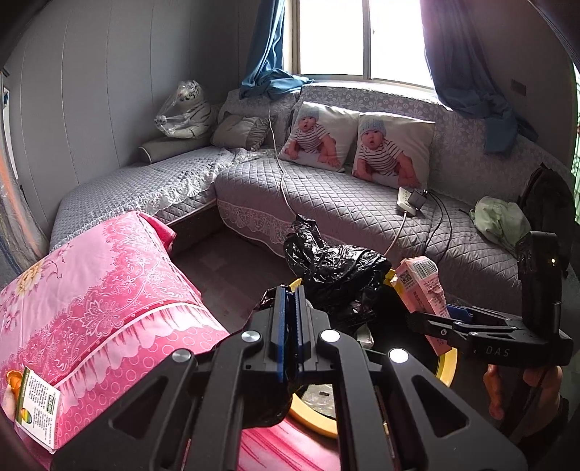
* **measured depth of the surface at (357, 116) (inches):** 40.9
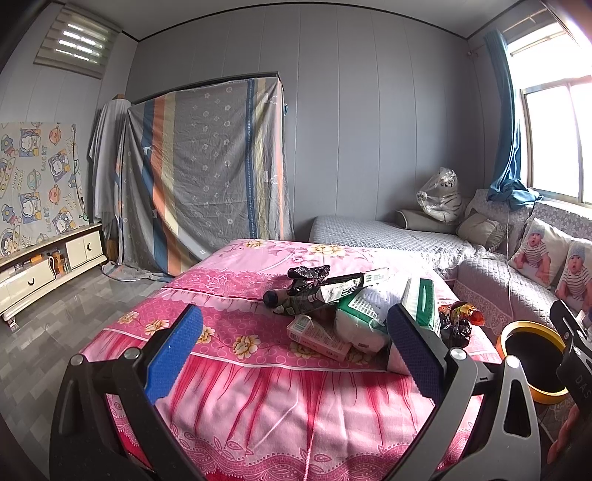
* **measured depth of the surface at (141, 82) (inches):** 71.3
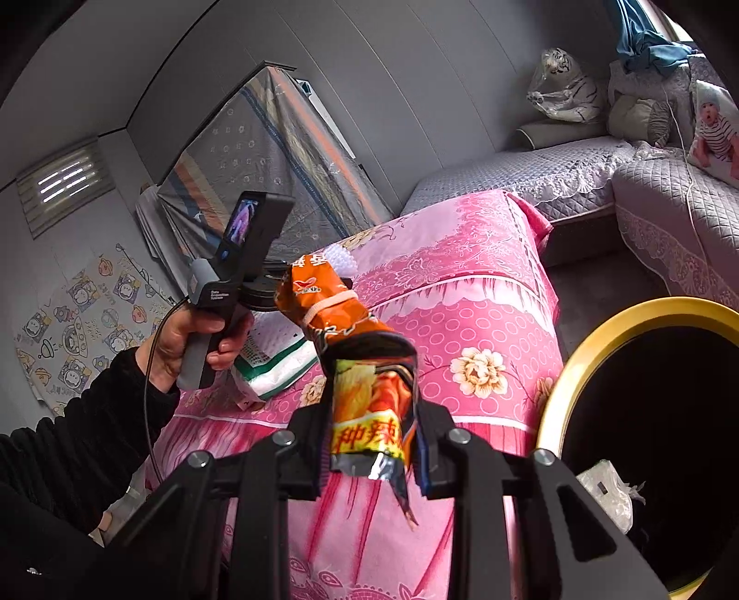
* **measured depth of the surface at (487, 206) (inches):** 19.0
